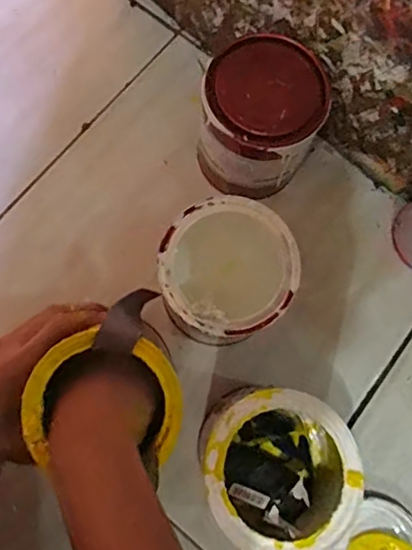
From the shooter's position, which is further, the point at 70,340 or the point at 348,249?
the point at 348,249

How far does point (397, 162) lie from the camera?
1.734ft

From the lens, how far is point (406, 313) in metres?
0.561

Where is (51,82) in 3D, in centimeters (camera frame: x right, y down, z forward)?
(-17.5, -21.7, 58.4)

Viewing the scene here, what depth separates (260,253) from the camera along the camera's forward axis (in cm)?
50.3

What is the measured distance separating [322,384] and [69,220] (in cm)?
30.4

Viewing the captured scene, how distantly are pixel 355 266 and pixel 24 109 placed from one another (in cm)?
39.8

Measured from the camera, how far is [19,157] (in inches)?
22.61

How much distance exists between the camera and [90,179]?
1.878 feet

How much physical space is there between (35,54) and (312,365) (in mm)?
455

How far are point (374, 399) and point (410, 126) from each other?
26.3cm

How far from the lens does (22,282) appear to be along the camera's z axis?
55.3 cm

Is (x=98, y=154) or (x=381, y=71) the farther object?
(x=98, y=154)

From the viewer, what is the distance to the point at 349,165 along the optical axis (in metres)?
0.587

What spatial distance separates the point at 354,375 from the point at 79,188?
1.113 feet

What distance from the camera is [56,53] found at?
1.937 ft

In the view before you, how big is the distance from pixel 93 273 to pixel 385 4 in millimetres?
362

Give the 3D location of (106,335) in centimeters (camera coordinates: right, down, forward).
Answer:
(-7.1, 4.2, 39.2)

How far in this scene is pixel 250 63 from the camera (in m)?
0.453

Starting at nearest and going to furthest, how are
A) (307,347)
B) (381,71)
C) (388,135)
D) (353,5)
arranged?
(353,5), (381,71), (388,135), (307,347)

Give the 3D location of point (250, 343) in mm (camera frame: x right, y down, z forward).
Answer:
(44, 66, 552)

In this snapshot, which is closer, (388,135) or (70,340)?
(70,340)

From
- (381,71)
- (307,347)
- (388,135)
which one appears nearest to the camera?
(381,71)
